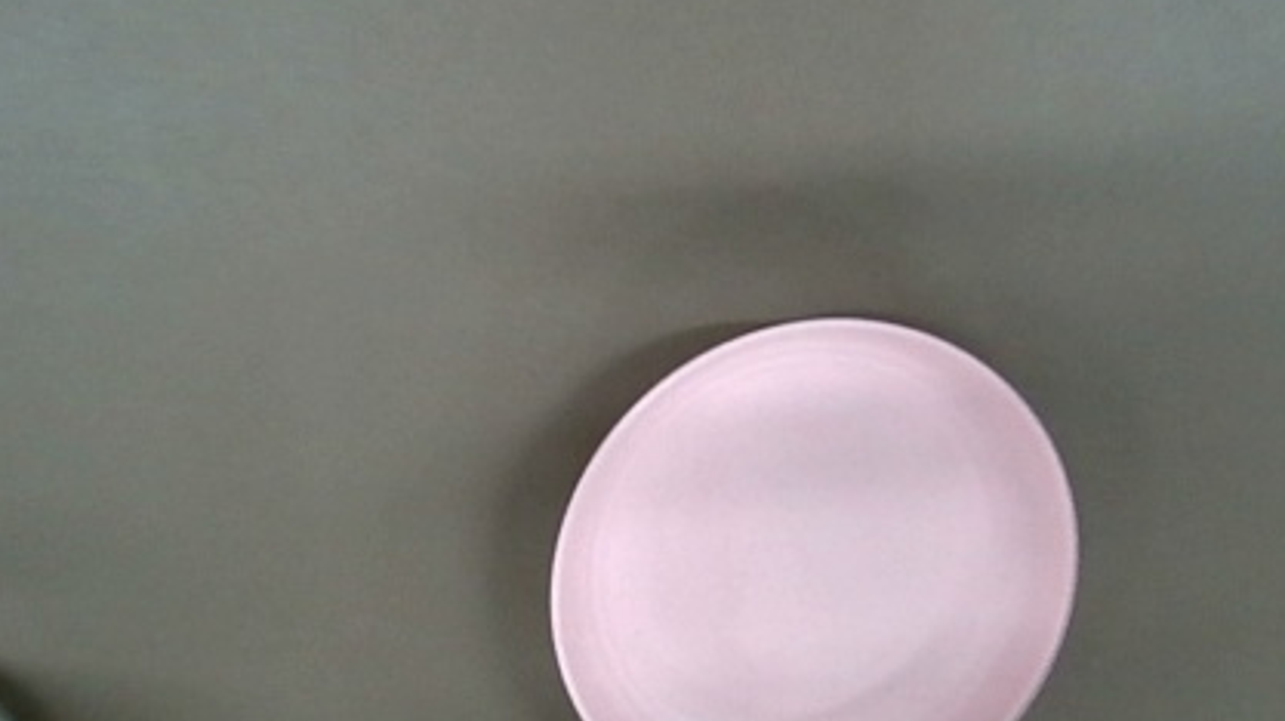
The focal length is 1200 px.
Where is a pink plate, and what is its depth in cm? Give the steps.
Location: (815, 577)
Opposite edges: (556, 576), (1073, 576)
Size in the image = 1073 − 556 = 517 px
True size ≈ 19.5 cm
Depth = focal length × true size / size in the image = 1200 × 19.5 / 517 = 45.3 cm
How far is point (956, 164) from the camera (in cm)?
44.2
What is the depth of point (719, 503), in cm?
44.6
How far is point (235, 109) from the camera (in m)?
0.394
